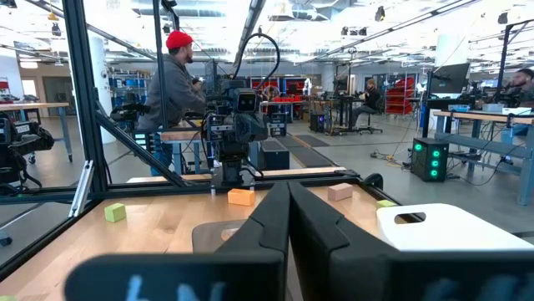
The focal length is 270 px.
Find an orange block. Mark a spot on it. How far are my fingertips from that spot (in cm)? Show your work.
Where the fingertips would meet: at (292, 197), depth: about 10.9 cm
Orange block: at (239, 196), depth: about 68.2 cm
Forward = object depth - fingertip depth = 68.2 - 10.9 = 57.3 cm
Right of the fingertips: about -7.6 cm
Down from the fingertips: about 9.5 cm
Distance = sqrt(forward^2 + right^2 + down^2) = sqrt(57.3^2 + (-7.6)^2 + 9.5^2) = 58.6 cm
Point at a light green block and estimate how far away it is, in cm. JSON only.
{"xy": [115, 210], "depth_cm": 60.3}
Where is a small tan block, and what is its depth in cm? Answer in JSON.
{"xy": [340, 191], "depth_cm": 68.9}
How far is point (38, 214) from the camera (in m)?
2.623
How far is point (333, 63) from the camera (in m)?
5.328
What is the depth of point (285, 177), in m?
0.843
